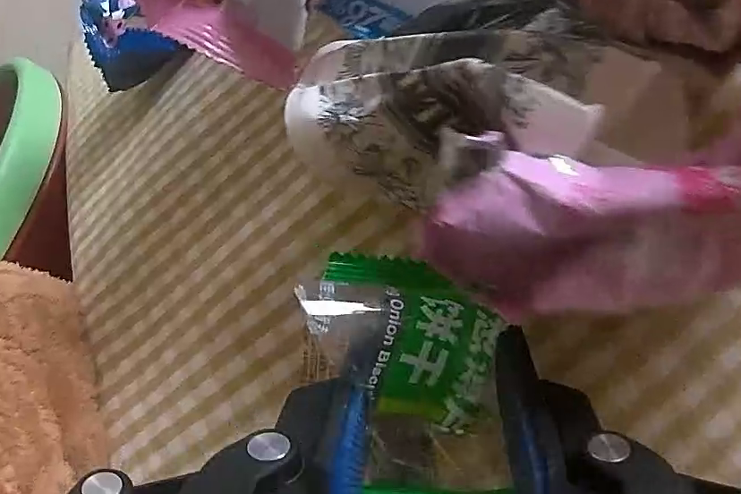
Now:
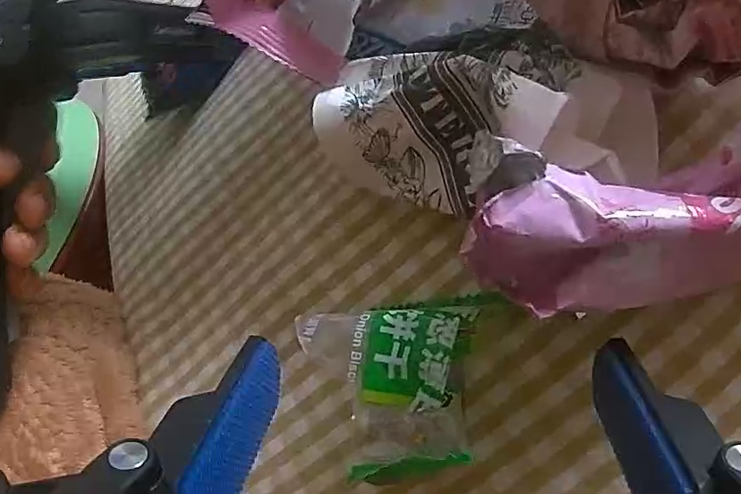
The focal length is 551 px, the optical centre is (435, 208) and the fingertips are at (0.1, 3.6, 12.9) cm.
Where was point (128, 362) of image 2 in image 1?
[86, 365]
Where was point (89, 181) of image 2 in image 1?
[49, 156]
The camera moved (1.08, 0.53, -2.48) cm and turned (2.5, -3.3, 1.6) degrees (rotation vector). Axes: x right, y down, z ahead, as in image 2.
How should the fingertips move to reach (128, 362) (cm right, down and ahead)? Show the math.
Match in image 1: (86, 365)
Lens distortion: too large to triangulate
Depth by eye ≈ 20.4 cm
Right of the camera ≈ -13.3 cm
Down from the camera ≈ 6.7 cm
Offset = (right, down, depth) − fingertips = (-13.3, 6.7, 20.4) − (0.1, 3.6, 12.9) = (-13.4, 3.1, 7.5) cm
Between the fingers? no
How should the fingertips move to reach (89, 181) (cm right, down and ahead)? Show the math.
Match in image 1: (49, 156)
Lens distortion: too large to triangulate
Depth by eye ≈ 28.2 cm
Right of the camera ≈ -20.8 cm
Down from the camera ≈ -1.6 cm
Offset = (right, down, depth) − fingertips = (-20.8, -1.6, 28.2) − (0.1, 3.6, 12.9) = (-20.9, -5.2, 15.3) cm
Between the fingers? no
